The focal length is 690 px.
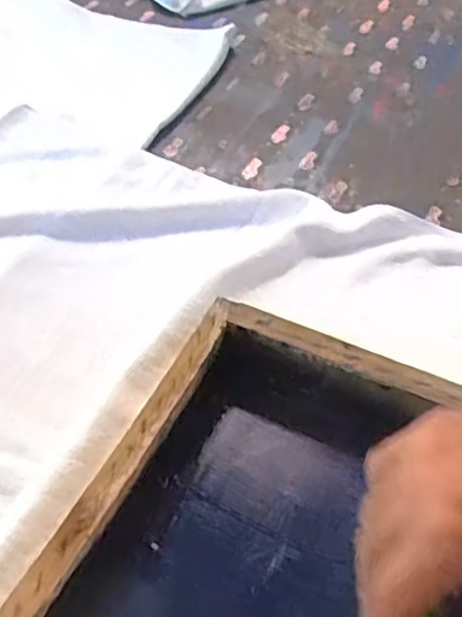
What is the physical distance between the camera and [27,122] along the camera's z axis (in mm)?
805

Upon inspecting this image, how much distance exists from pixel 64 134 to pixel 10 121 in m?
0.068

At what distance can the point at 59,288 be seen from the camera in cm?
63.4

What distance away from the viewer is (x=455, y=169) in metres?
0.738

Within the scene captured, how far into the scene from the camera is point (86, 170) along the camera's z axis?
2.461 feet

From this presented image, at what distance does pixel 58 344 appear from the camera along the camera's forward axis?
592 mm

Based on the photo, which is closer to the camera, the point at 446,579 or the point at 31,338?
the point at 446,579

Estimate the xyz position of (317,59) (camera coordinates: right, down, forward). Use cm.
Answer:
(11.9, -34.1, 91.8)

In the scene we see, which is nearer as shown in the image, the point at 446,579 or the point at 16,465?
the point at 446,579

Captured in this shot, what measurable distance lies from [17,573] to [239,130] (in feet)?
1.796

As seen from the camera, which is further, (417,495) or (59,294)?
(59,294)

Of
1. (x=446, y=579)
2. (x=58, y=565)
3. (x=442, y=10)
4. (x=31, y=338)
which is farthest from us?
(x=442, y=10)

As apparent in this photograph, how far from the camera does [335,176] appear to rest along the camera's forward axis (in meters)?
0.742

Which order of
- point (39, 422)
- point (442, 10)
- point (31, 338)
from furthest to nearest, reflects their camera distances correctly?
point (442, 10) > point (31, 338) > point (39, 422)

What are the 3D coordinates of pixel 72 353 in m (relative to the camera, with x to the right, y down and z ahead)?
(-0.133, 0.038, 0.585)

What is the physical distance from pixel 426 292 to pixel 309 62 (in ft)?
1.463

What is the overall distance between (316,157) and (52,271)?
1.046 ft

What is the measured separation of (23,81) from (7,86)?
21 mm

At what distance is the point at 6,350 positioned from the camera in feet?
1.931

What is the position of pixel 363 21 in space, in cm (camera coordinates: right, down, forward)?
(20.0, -43.4, 100.7)

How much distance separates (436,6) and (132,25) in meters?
0.461

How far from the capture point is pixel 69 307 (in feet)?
2.029

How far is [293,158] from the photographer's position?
768 millimetres
